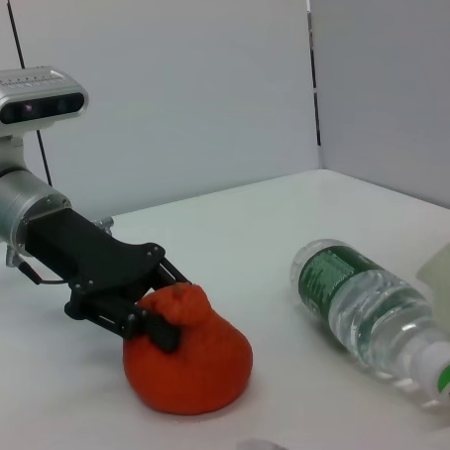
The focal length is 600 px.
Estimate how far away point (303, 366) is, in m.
0.432
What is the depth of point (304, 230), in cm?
68.8
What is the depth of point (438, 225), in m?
0.641
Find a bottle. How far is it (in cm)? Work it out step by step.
Position in the image: (381, 318)
Endpoints: (352, 354), (416, 291)
Size in the image = sqrt((416 - 352)**2 + (354 - 291)**2) = 90 px
Actual size ~ 5.9 cm
Depth = focal length * actual size / size in the image = 600 * 5.9 / 90 = 39.3 cm
